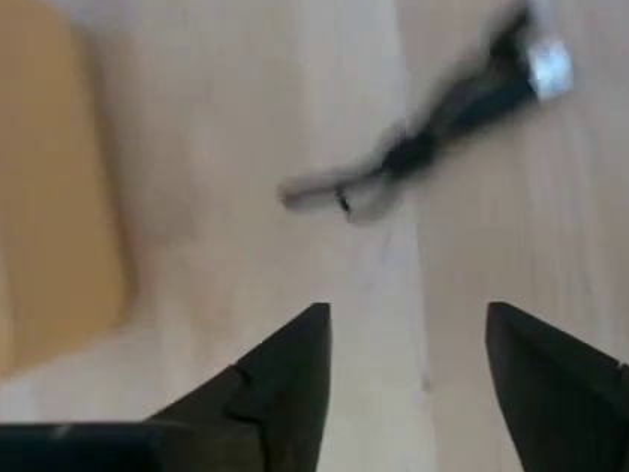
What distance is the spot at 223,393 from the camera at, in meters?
0.067 m
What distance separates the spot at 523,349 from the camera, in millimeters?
83 mm
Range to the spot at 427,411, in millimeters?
208 mm
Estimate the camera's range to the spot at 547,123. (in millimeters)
185 mm
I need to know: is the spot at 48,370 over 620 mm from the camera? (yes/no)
no
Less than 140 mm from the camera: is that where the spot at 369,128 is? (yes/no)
no
